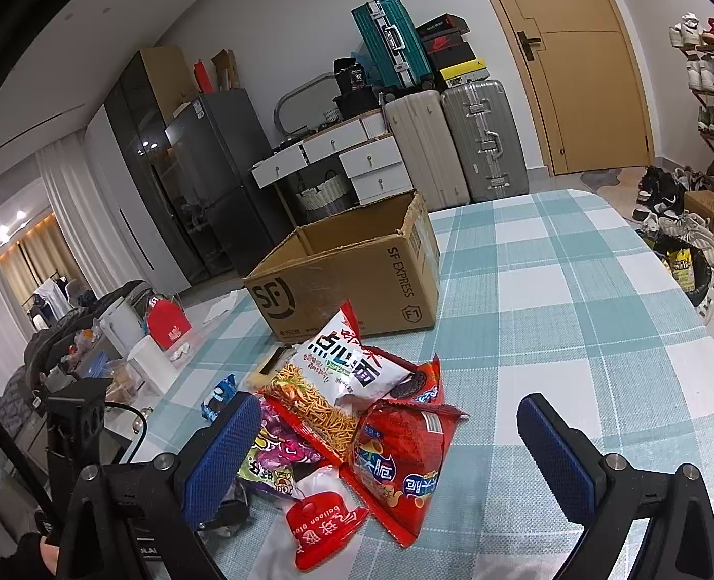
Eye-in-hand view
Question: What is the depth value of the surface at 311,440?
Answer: roughly 9.0 inches

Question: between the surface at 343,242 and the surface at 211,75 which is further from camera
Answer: the surface at 211,75

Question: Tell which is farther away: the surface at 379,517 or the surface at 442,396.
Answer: the surface at 442,396

